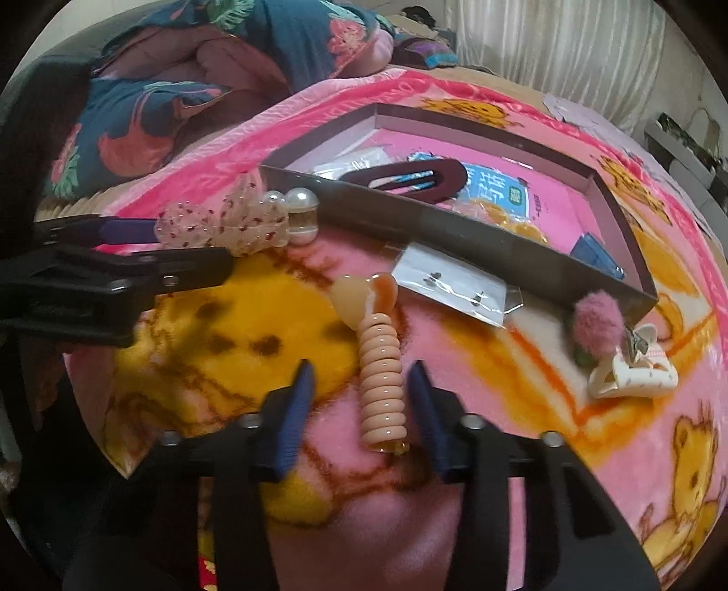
Input: The folded floral quilt at (182, 91) and the spot at pixel (134, 366): which is further from the camera?
A) the folded floral quilt at (182, 91)
B) the spot at pixel (134, 366)
Output: A)
Input: How far does the pink pompom at (596, 325) lie from the point of view of this shot?
A) 49 millimetres
B) 110 millimetres
C) 73 millimetres
Output: B)
Input: How far off is the box at (455, 232) from the maroon hair clip at (413, 180)?
A) 39 millimetres
B) 70 millimetres
Output: B)
